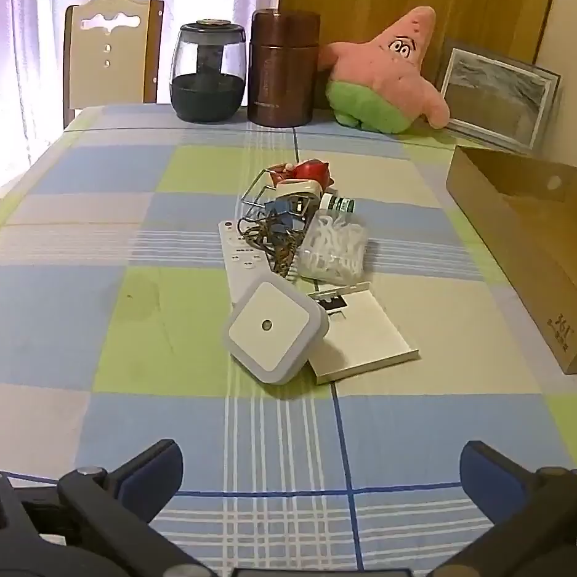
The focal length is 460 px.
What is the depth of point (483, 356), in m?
0.37
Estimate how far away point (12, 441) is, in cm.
25.4
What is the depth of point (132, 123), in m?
0.65
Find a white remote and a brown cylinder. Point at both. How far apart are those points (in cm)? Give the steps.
White remote: at (244, 263), depth: about 39.6 cm
Brown cylinder: at (281, 37), depth: about 59.4 cm
Offset in the image plane: about 38.7 cm
Depth offset = 59.4 - 39.6 = 19.8 cm
Total distance = sqrt(offset in the image plane^2 + depth offset^2) = sqrt(38.7^2 + 19.8^2) = 43.5 cm
